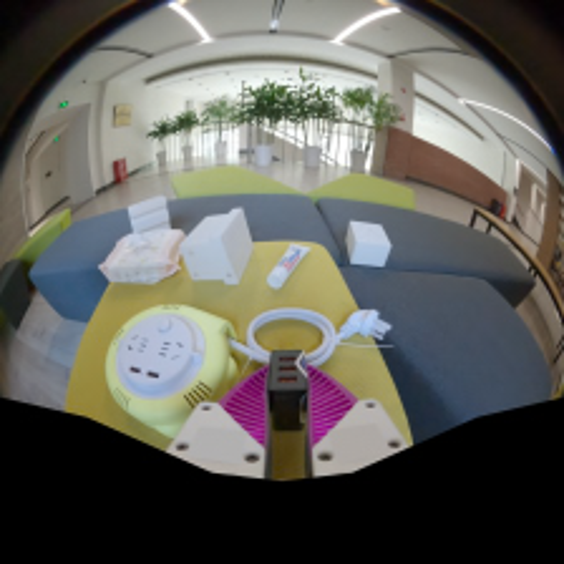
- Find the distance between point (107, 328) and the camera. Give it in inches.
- 9.1 in.
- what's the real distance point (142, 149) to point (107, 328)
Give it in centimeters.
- 629.4 cm.
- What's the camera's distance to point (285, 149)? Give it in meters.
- 3.929 m.
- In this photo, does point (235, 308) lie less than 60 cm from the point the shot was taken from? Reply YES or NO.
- YES.
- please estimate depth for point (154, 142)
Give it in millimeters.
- 4304 mm.
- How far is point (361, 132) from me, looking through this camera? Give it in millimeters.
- 3540 mm.
